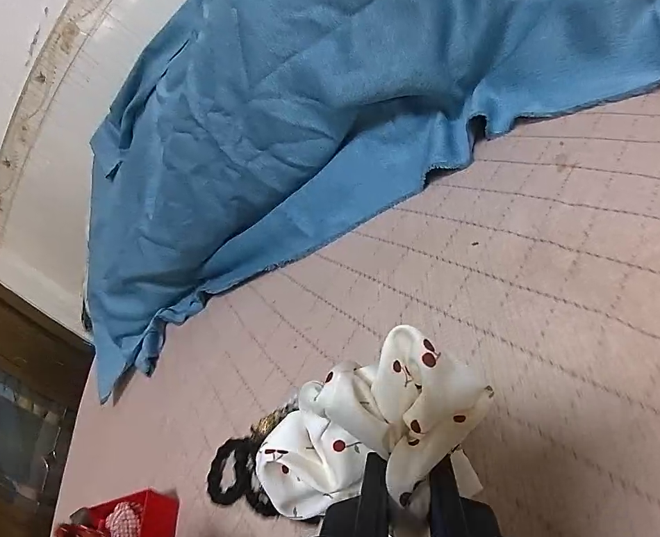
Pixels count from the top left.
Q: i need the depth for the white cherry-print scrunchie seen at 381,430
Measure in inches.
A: 4.0 inches
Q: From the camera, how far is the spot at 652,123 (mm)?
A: 228 millimeters
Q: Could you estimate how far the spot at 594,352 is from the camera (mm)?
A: 173 millimeters
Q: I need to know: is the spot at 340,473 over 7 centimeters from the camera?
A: Yes
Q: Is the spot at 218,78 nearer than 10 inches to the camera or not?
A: No
